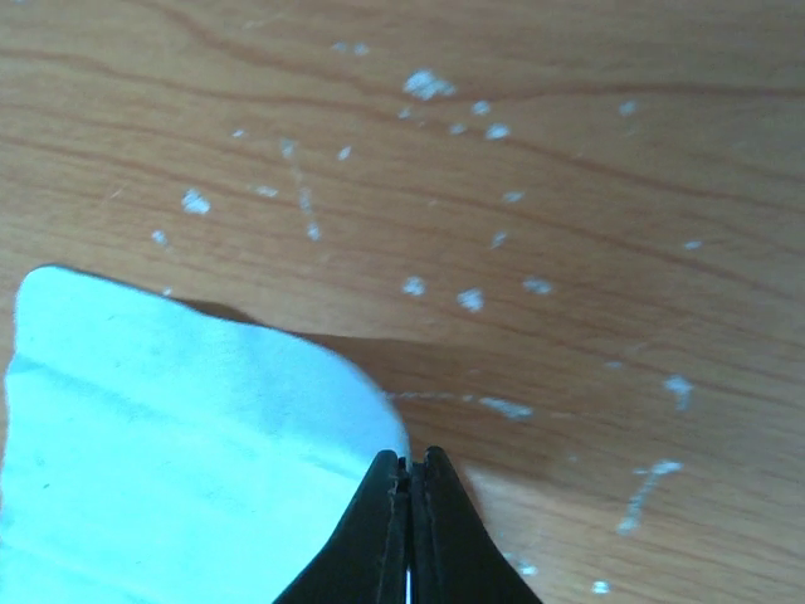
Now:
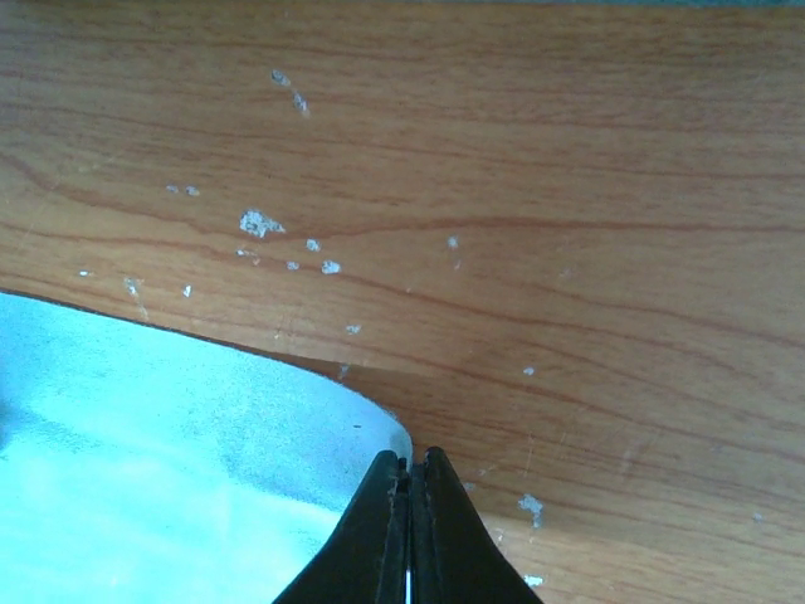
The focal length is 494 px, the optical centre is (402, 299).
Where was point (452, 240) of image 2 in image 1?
[627, 107]
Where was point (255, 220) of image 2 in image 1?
[423, 82]
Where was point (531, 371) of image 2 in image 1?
[694, 245]
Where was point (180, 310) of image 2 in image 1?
[334, 172]
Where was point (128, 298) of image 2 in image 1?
[282, 160]
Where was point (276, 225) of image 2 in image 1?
[443, 88]
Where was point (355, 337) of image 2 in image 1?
[515, 205]
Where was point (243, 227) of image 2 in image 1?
[409, 88]
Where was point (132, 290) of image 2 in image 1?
[287, 151]
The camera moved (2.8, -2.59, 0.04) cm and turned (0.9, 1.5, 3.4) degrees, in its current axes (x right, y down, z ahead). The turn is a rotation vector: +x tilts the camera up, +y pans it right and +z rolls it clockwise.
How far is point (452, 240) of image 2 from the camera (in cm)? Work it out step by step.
Same point in image 1: (627, 107)
Lens distortion: small
Without the rotation = (627, 107) rotated by (-0.9, -1.5, -3.4) degrees = (599, 106)
Parallax in x = 599 - 452 = 147 px
Pixels from centre = 599 - 402 = 197 px
Depth = (focal length * move right - pixels from centre * move ahead) / parallax = (494 * 2.8 - 197 * 0.04) / 147 = (1383.2 - 7.88) / 147 = 1375.32 / 147 = 9.4 cm
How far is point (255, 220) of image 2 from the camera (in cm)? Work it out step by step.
Same point in image 1: (423, 82)
Lens distortion: small
Without the rotation = (423, 82) rotated by (-0.9, -1.5, -3.4) degrees = (397, 91)
Parallax in x = 397 - 255 = 142 px
Pixels from centre = 397 - 402 = -5 px
Depth = (focal length * move right - pixels from centre * move ahead) / parallax = (494 * 2.8 - (-5) * 0.04) / 142 = (1383.2 - (-0.2)) / 142 = 1383.4 / 142 = 9.7 cm
